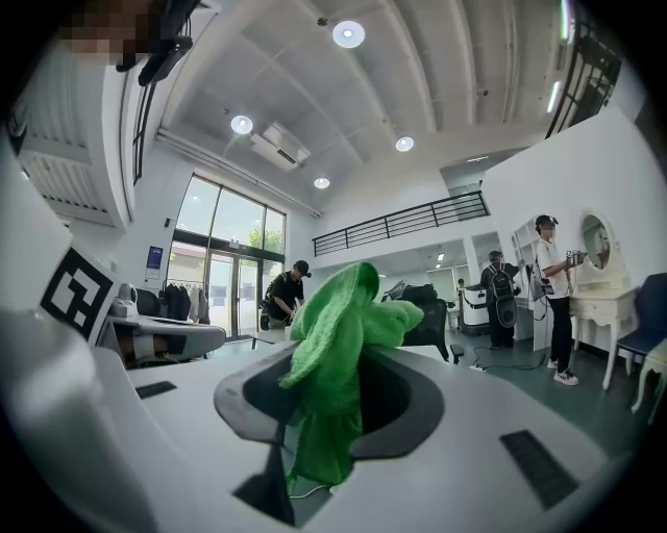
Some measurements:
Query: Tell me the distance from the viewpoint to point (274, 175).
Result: It's about 5.12 m away.
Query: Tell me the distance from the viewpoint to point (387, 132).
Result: It's about 4.20 m away.
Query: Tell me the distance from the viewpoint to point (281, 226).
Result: It's about 5.86 m away.
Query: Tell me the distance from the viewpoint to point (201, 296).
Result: It's about 2.84 m away.
